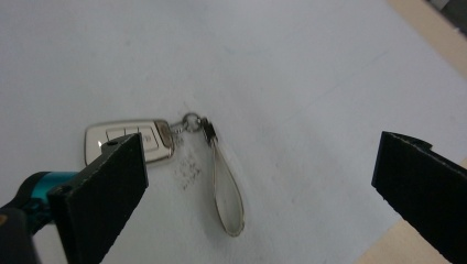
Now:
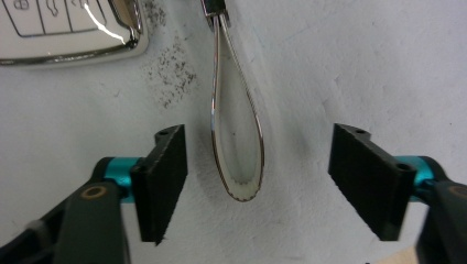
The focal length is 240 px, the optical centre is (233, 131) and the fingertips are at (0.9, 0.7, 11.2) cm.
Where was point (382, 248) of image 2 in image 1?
out of view
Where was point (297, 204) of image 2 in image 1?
[270, 243]
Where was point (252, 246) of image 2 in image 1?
out of view
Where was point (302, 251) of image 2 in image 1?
out of view
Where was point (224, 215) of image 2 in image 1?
[224, 257]
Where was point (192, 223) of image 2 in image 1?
out of view
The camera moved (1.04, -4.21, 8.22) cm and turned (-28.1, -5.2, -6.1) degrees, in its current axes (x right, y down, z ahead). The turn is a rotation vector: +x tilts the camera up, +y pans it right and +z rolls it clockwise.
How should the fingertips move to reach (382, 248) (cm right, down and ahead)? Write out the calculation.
In image 1: out of view, so can't triangulate
Depth by eye ≈ 12.2 cm
Right of the camera = (x - centre x) × depth / focal length = (382 - 233) × 12.2 / 240 = 7.6 cm
Down from the camera = (y - centre y) × depth / focal length = (248 - 131) × 12.2 / 240 = 5.9 cm
Offset = (right, down, depth) - fingertips = (7.6, 5.9, 12.2) - (0.9, 0.7, 11.2) = (6.7, 5.2, 1.0) cm
Between the fingers? no
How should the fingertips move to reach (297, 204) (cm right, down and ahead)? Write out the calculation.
In image 1: (270, 243)
Lens distortion: small
Corrected for the turn = (270, 243) rotated by (28.1, 5.2, 6.1) degrees = (283, 123)
Parallax in y = 123 - 204 = -81 px
Pixels from centre = 123 - 131 = -8 px
Depth = (focal length × move down - pixels from centre × move ahead) / parallax = (240 × (-4.21) - (-8) × 8.22) / (-81) = (-1010.4 - (-65.76)) / (-81) = -944.64 / (-81) = 11.7 cm
Right of the camera = (x - centre x) × depth / focal length = (297 - 233) × 11.7 / 240 = 3.1 cm
Down from the camera = (y - centre y) × depth / focal length = (204 - 131) × 11.7 / 240 = 3.6 cm
Offset = (right, down, depth) - fingertips = (3.1, 3.6, 11.7) - (0.9, 0.7, 11.2) = (2.2, 2.9, 0.5) cm
Between the fingers? no
